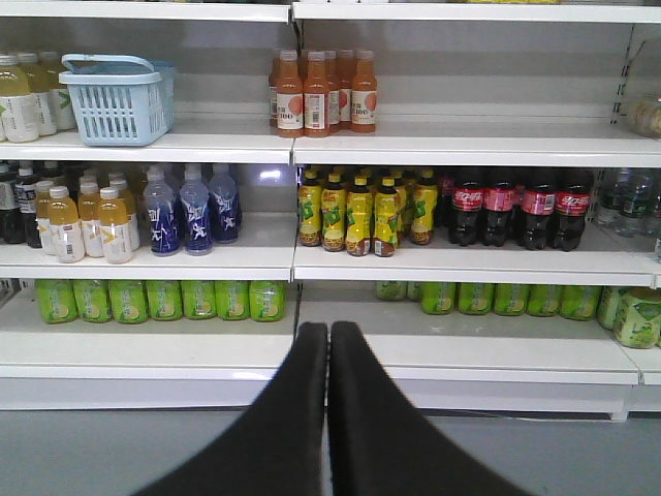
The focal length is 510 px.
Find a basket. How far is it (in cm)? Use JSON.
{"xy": [115, 100], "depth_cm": 108.9}
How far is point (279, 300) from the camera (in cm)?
148.0
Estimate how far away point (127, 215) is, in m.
1.255
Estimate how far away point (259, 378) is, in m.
1.325
